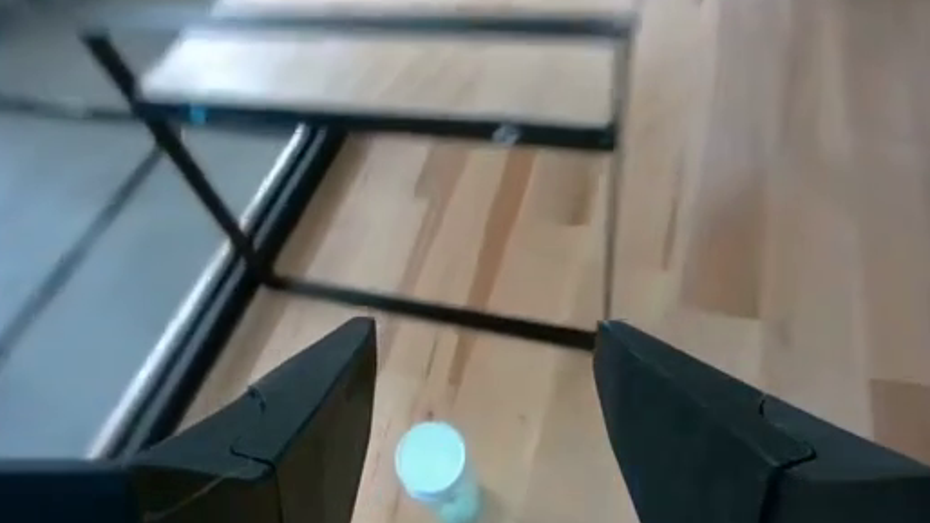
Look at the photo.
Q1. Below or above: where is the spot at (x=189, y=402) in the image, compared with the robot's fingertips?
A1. Below.

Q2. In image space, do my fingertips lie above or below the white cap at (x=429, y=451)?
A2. Above.

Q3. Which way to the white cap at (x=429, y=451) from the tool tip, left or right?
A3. Left.

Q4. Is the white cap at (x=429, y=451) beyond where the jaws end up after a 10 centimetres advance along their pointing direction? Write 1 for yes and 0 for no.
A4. 0

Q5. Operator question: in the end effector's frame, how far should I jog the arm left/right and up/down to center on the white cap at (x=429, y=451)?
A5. 1.5 centimetres left and 8.6 centimetres down.

